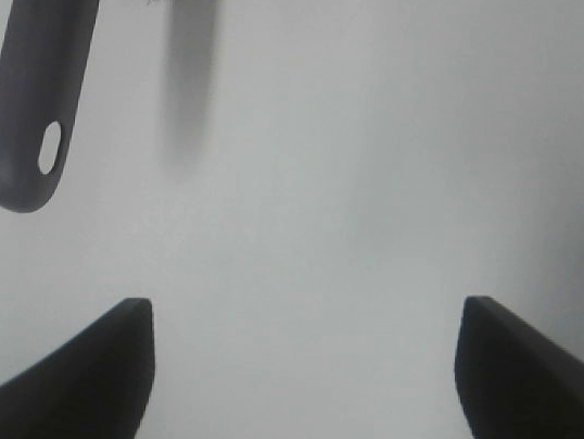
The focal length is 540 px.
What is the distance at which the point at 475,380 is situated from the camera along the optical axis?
4.35 inches

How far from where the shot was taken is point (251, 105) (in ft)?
1.142

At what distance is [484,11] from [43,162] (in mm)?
271

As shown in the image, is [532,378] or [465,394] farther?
[465,394]

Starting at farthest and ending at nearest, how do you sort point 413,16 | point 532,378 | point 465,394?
1. point 413,16
2. point 465,394
3. point 532,378

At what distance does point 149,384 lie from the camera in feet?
0.389

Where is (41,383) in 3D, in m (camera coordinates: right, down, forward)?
(-0.037, 0.024, 0.084)

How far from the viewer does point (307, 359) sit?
36.4 centimetres

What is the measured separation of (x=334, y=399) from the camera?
36.6 cm

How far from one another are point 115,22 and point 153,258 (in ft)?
0.502

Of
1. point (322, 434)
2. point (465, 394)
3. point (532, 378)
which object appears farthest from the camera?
point (322, 434)

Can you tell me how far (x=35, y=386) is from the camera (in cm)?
8.3

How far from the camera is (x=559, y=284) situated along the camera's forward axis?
0.351 metres

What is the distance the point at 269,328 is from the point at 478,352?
0.263 m

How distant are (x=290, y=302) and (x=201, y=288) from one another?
5.9 cm

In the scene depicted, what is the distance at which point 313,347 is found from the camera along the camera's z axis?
0.362m

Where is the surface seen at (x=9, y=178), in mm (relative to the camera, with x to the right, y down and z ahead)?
(-112, -16, 220)

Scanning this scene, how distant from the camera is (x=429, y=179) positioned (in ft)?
1.142

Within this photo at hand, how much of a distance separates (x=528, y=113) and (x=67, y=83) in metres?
0.269

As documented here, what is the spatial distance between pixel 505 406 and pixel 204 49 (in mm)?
301

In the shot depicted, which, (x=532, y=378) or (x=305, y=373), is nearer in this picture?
(x=532, y=378)

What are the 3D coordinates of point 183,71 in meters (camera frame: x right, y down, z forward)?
(-0.069, -0.095, 0.348)
